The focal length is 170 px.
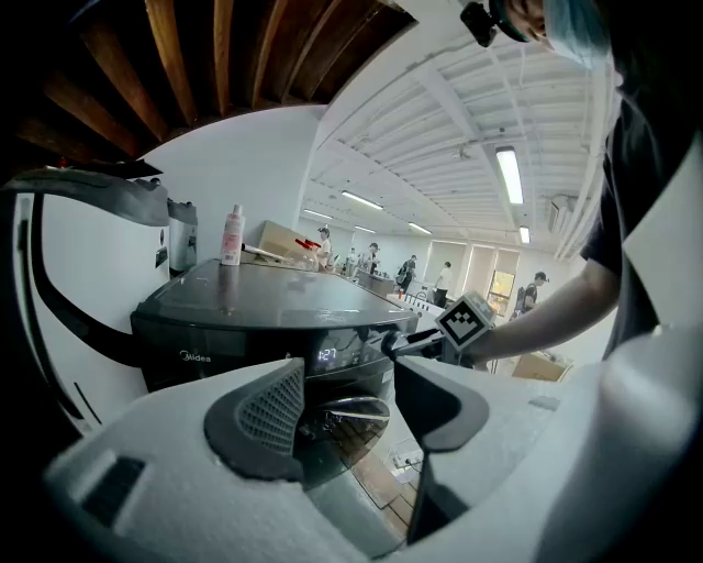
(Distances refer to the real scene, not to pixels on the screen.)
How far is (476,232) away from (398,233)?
97.13 inches

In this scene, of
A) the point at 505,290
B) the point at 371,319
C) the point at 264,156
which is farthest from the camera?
the point at 505,290

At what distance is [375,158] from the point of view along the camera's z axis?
2.460 metres

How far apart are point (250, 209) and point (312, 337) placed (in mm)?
1552

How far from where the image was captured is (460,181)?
236.9 centimetres

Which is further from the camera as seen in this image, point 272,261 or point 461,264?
point 461,264

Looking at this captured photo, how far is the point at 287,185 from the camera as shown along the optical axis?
1463 mm

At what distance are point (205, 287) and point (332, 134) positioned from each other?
231.5 centimetres

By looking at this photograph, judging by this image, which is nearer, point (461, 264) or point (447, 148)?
point (447, 148)

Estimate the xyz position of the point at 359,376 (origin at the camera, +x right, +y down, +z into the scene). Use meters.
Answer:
(0.016, 0.212, 0.329)

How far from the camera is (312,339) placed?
25.6 centimetres

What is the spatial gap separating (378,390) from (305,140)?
211.0 cm

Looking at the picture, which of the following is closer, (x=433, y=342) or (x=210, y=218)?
(x=433, y=342)

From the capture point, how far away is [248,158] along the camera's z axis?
3.801 ft

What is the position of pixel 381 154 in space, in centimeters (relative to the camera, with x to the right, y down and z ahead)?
(47.0, -199.7, 229.0)

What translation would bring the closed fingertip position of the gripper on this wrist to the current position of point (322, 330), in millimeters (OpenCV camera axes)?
(-57, 31, 154)

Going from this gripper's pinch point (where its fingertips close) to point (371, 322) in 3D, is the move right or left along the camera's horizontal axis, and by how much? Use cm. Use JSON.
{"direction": "right", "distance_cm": 3.1}

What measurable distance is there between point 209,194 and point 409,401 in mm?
1763

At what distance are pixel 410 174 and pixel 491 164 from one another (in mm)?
1491

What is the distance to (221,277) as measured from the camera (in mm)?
375

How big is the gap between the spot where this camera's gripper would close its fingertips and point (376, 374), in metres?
0.310

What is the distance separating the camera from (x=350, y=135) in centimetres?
195.2

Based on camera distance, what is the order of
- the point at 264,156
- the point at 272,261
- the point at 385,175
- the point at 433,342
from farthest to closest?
the point at 385,175
the point at 264,156
the point at 272,261
the point at 433,342

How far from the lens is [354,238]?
5.341 meters

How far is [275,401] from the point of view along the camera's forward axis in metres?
0.078

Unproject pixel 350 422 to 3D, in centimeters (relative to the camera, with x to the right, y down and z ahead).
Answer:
(-0.3, 31.1, 29.4)

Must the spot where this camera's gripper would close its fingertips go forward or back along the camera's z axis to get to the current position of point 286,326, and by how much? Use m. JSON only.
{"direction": "forward", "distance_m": 0.128}
